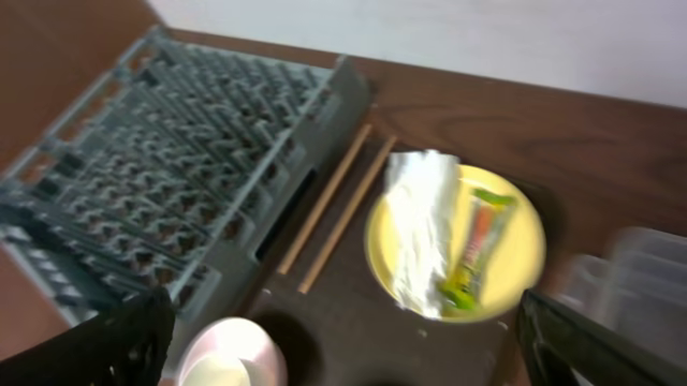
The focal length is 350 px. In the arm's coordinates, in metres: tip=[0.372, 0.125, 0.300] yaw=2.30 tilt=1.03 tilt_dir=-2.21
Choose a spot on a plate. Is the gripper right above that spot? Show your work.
Plate: at (516, 262)
Spot straight below the gripper: below the image
Error right in the image ~ 0.095 m
Error up in the image ~ 0.112 m
Image right, in the arm's axes = (cos(yaw), sin(yaw)) = (cos(2.30), sin(2.30)) = (-0.666, 0.746)
Image up, in the arm's axes = (-sin(yaw), cos(yaw)) = (-0.746, -0.666)
Move = error right * image right + error up * image up = 0.095 * (-0.666, 0.746) + 0.112 * (-0.746, -0.666) = (-0.147, -0.004) m
New position = tip + move = (0.372, 0.125) + (-0.147, -0.004) = (0.225, 0.121) m
Length of the move = sqrt((-0.147)**2 + (-0.004)**2) = 0.147 m
Lined up (within 0.02 m)? 0.147 >= 0.02, so no
